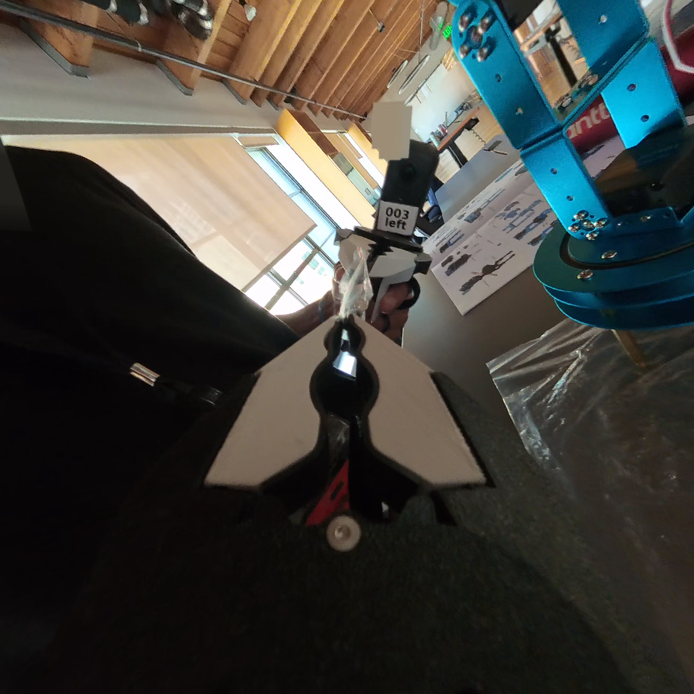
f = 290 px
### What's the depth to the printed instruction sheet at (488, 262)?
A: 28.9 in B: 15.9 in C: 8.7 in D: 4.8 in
B: 15.9 in

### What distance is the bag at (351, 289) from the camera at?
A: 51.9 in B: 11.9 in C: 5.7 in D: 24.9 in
C: 5.7 in

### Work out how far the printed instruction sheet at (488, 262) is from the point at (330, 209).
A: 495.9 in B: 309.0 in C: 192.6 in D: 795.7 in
C: 192.6 in

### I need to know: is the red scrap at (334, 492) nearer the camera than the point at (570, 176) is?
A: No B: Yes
A: No

